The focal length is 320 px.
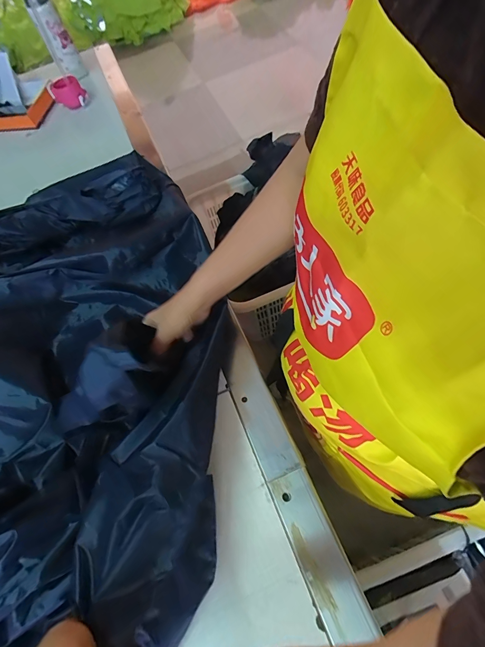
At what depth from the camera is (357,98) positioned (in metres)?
0.208

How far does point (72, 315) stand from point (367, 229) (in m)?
0.511

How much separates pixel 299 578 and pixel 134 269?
48.8 centimetres

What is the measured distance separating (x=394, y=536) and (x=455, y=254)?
3.660ft

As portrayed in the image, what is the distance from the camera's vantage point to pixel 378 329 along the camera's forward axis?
0.202 meters

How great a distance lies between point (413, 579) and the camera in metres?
0.678

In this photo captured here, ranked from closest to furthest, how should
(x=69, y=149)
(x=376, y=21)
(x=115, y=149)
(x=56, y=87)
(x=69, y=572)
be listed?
(x=376, y=21) → (x=69, y=572) → (x=56, y=87) → (x=69, y=149) → (x=115, y=149)

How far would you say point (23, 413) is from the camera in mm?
441

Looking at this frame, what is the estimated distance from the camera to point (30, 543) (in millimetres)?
343

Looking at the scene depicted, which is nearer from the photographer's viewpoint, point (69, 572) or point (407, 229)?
point (407, 229)

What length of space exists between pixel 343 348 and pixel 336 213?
0.307ft

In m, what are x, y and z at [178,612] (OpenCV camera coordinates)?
(-0.062, 0.281, 0.315)

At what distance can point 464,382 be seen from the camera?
0.155 metres

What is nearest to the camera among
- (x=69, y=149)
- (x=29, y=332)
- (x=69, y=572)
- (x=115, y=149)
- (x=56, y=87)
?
(x=69, y=572)

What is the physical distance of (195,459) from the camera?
0.347 metres

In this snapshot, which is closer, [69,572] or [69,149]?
[69,572]

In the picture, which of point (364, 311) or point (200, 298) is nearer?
point (364, 311)

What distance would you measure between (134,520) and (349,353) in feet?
0.859

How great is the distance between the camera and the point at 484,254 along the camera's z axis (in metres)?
0.139

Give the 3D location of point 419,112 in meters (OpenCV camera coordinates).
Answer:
(0.093, -0.110, 0.170)

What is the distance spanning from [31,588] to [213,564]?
179 millimetres

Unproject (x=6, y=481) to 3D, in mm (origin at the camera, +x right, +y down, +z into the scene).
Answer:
(-298, 199, 409)

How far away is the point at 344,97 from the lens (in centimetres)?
22.0
